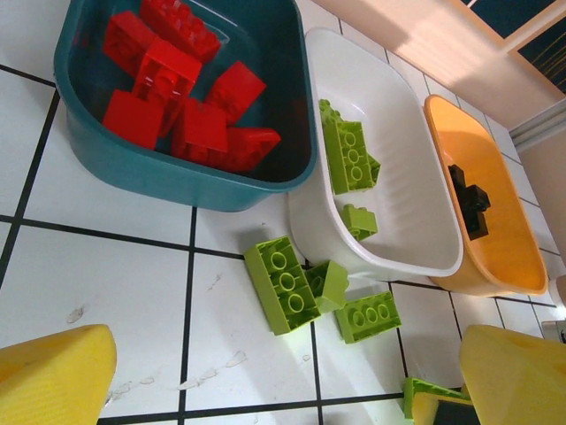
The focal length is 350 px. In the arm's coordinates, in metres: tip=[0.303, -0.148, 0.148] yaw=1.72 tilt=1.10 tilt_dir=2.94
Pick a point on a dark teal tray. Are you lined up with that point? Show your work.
Dark teal tray: at (133, 168)
Going straight down, the gripper lands at: (143, 380)
Gap right in the image ≈ -0.038 m
Gap up in the image ≈ 0.101 m
Image right, in the arm's axes = (cos(yaw), sin(yaw)) = (cos(1.72), sin(1.72)) = (-0.149, 0.989)
Image up, in the arm's axes = (-sin(yaw), cos(yaw)) = (-0.989, -0.149)
Move = gap right · image right + gap up · image up = -0.038 · (-0.149, 0.989) + 0.101 · (-0.989, -0.149) = (-0.094, -0.053) m
Goal = tip + move = (0.303, -0.148) + (-0.094, -0.053) = (0.209, -0.201) m
Distance to move = √((-0.094)² + (-0.053)²) = 0.108 m
Lined up (within 0.02 m)? 0.108 ≥ 0.02, so no
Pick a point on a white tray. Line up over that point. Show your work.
White tray: at (416, 221)
Going straight down, the gripper lands at: (143, 380)
Gap right in the image ≈ 0.233 m
Gap up in the image ≈ 0.158 m
Image right, in the arm's axes = (cos(yaw), sin(yaw)) = (cos(1.72), sin(1.72)) = (-0.149, 0.989)
Image up, in the arm's axes = (-sin(yaw), cos(yaw)) = (-0.989, -0.149)
Move = gap right · image right + gap up · image up = 0.233 · (-0.149, 0.989) + 0.158 · (-0.989, -0.149) = (-0.191, 0.207) m
Goal = tip + move = (0.303, -0.148) + (-0.191, 0.207) = (0.112, 0.059) m
Distance to move = √((-0.191)² + 0.207²) = 0.282 m
Lined up to begin with (within 0.02 m)? 0.282 ≥ 0.02, so no
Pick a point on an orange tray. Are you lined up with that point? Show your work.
Orange tray: at (504, 257)
Going straight down, the gripper lands at: (143, 380)
Gap right in the image ≈ 0.402 m
Gap up in the image ≈ 0.159 m
Image right, in the arm's axes = (cos(yaw), sin(yaw)) = (cos(1.72), sin(1.72)) = (-0.149, 0.989)
Image up, in the arm's axes = (-sin(yaw), cos(yaw)) = (-0.989, -0.149)
Move = gap right · image right + gap up · image up = 0.402 · (-0.149, 0.989) + 0.159 · (-0.989, -0.149) = (-0.217, 0.374) m
Goal = tip + move = (0.303, -0.148) + (-0.217, 0.374) = (0.086, 0.226) m
Distance to move = √((-0.217)² + 0.374²) = 0.432 m
Lined up (within 0.02 m)? 0.432 ≥ 0.02, so no
